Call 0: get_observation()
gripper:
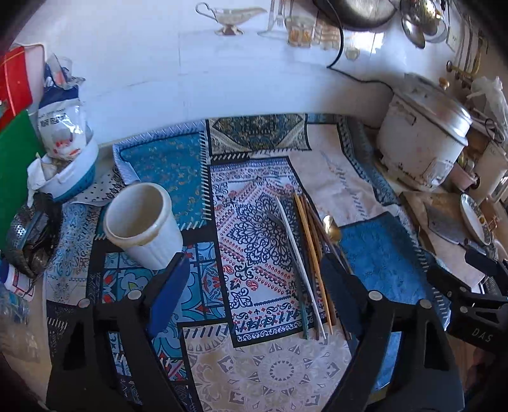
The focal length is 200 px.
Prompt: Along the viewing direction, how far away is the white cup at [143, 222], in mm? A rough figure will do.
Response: Approx. 233 millimeters.

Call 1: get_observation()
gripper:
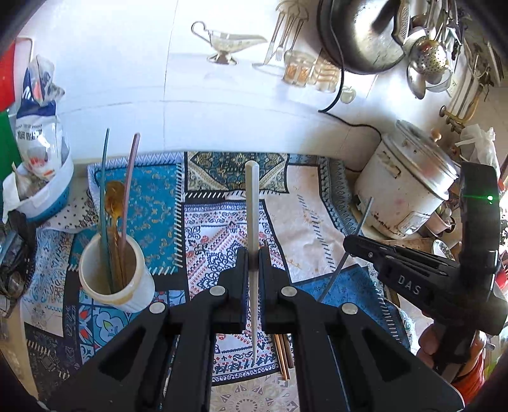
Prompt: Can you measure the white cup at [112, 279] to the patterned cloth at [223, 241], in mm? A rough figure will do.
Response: Approx. 198 millimeters.

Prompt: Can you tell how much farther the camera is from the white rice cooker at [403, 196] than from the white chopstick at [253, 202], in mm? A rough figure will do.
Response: Approx. 249 millimeters.

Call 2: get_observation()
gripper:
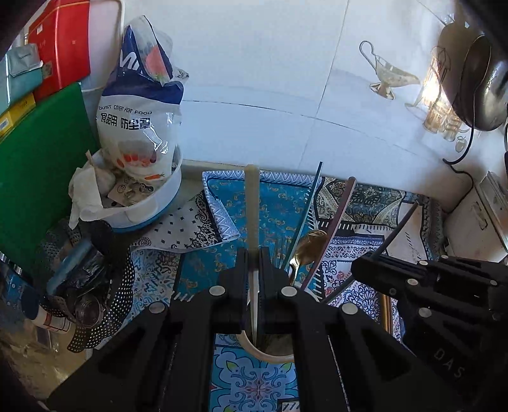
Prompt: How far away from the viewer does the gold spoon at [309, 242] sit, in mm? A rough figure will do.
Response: Approx. 168 millimeters.

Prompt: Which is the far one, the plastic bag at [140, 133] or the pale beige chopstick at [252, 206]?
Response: The plastic bag.

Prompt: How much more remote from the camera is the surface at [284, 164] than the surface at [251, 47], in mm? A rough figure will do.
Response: Approx. 155 millimeters.

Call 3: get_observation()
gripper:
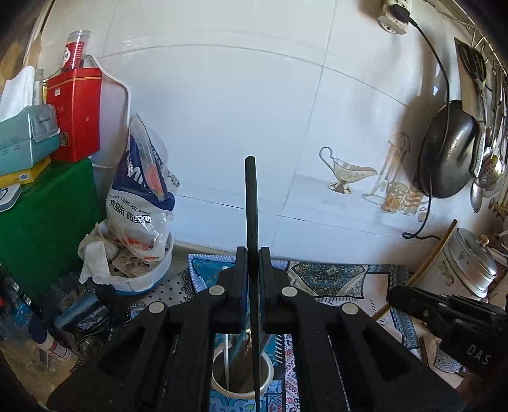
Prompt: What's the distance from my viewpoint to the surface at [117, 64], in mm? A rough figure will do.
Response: Approx. 233 millimeters.

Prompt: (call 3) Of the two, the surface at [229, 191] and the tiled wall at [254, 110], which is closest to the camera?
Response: The tiled wall at [254, 110].

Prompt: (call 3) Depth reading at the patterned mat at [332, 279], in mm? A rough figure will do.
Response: Approx. 458 millimeters.

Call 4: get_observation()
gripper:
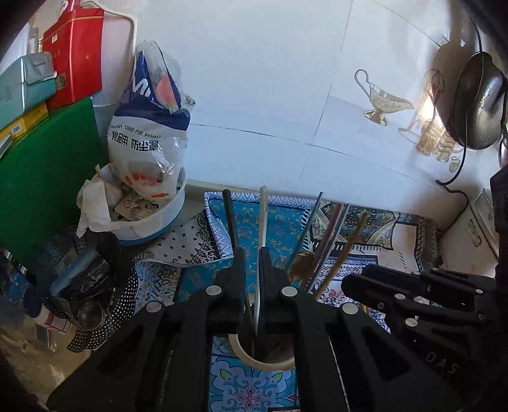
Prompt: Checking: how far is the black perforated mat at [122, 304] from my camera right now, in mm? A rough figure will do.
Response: Approx. 198 millimeters.

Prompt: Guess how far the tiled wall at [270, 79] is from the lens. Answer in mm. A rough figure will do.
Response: Approx. 250 millimeters.

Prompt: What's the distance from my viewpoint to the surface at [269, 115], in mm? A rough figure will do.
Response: Approx. 292 millimeters.

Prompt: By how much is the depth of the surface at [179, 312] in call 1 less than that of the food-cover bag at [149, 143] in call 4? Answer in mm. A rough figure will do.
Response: 153 millimeters.

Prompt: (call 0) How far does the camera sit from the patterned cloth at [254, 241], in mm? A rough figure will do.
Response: Approx. 286 millimeters.

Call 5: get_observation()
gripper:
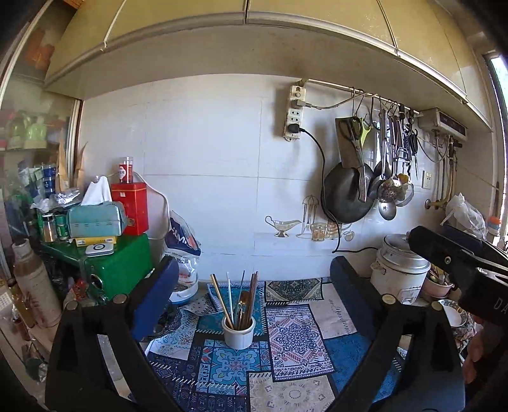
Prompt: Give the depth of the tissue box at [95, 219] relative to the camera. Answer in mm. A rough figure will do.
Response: Approx. 462 millimeters.

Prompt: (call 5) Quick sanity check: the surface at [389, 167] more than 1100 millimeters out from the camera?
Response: No.

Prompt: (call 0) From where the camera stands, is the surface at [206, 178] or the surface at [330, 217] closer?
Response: The surface at [330, 217].

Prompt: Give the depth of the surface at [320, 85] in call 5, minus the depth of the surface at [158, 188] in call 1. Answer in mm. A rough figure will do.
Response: 217 millimeters.

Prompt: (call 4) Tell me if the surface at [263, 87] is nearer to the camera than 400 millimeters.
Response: Yes.

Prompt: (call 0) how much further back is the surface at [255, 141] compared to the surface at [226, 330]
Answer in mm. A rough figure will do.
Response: Approx. 248 millimeters.

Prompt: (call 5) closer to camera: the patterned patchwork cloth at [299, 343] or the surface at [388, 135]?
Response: The patterned patchwork cloth at [299, 343].

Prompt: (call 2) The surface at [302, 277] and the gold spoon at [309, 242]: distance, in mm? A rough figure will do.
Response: Approx. 150 millimeters.

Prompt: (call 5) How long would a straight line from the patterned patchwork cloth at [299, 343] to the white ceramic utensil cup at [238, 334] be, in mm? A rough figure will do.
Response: Approx. 203 millimeters.

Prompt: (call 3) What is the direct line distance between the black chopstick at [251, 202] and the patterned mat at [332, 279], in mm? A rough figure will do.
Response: Approx. 449 millimeters.

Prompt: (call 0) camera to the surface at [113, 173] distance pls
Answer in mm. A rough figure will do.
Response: Approx. 345 millimeters.

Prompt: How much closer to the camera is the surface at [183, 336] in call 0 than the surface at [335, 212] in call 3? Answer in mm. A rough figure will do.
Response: 189 millimeters.

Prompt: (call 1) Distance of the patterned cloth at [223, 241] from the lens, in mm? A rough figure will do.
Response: Approx. 334 millimeters.

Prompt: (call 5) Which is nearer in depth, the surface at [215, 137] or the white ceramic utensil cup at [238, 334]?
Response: The white ceramic utensil cup at [238, 334].

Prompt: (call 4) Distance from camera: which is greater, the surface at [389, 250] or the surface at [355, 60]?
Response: The surface at [389, 250].

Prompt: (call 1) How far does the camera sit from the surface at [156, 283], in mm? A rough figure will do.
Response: Approx. 253 millimeters.

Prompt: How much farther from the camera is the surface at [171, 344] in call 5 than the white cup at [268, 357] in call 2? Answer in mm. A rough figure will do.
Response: 285 millimeters.

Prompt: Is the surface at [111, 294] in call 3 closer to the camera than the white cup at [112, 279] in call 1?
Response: No.

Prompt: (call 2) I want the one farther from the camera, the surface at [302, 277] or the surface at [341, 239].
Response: The surface at [341, 239].

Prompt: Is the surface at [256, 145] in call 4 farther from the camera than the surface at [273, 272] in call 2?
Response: Yes.

